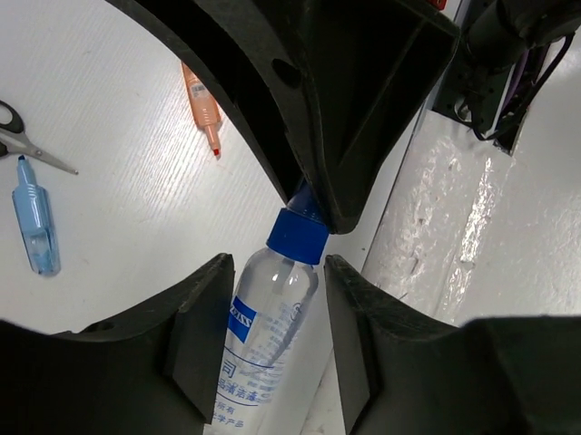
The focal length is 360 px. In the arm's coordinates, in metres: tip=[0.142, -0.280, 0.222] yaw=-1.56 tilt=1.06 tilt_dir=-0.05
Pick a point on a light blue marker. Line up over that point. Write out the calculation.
Light blue marker: pixel (29, 197)
Going straight down, the gripper lands at: (279, 261)
Error right in the picture ≈ -0.220 m
Error up in the picture ≈ 0.069 m
Picture right, in the arm's axes = (cos(yaw), sin(yaw)) = (cos(-1.56), sin(-1.56)) = (0.011, -1.000)
Picture up, in the arm's axes = (-sin(yaw), cos(yaw)) = (1.000, 0.011)
Move = error right * picture right + error up * picture up = -0.220 * (0.011, -1.000) + 0.069 * (1.000, 0.011) = (0.067, 0.221) m
New position = tip + move = (0.142, -0.280) + (0.067, 0.221) = (0.209, -0.059) m
Distance to move = sqrt(0.067^2 + 0.221^2) = 0.231 m
Already lined up (within 0.02 m)? 0.231 >= 0.02, so no
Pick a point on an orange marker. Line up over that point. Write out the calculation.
Orange marker: pixel (204, 108)
Going straight down, the gripper lands at: (279, 261)
Error right in the picture ≈ -0.062 m
Error up in the picture ≈ 0.165 m
Picture right, in the arm's axes = (cos(yaw), sin(yaw)) = (cos(-1.56), sin(-1.56)) = (0.011, -1.000)
Picture up, in the arm's axes = (-sin(yaw), cos(yaw)) = (1.000, 0.011)
Move = error right * picture right + error up * picture up = -0.062 * (0.011, -1.000) + 0.165 * (1.000, 0.011) = (0.164, 0.064) m
New position = tip + move = (0.142, -0.280) + (0.164, 0.064) = (0.306, -0.216) m
Distance to move = sqrt(0.164^2 + 0.064^2) = 0.176 m
Already lined up (within 0.02 m)? 0.176 >= 0.02, so no
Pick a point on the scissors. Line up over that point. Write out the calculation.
Scissors: pixel (13, 130)
Going straight down, the gripper lands at: (279, 261)
Error right in the picture ≈ -0.245 m
Error up in the picture ≈ 0.136 m
Picture right, in the arm's axes = (cos(yaw), sin(yaw)) = (cos(-1.56), sin(-1.56)) = (0.011, -1.000)
Picture up, in the arm's axes = (-sin(yaw), cos(yaw)) = (1.000, 0.011)
Move = error right * picture right + error up * picture up = -0.245 * (0.011, -1.000) + 0.136 * (1.000, 0.011) = (0.133, 0.246) m
New position = tip + move = (0.142, -0.280) + (0.133, 0.246) = (0.275, -0.034) m
Distance to move = sqrt(0.133^2 + 0.246^2) = 0.280 m
Already lined up (within 0.02 m)? 0.280 >= 0.02, so no
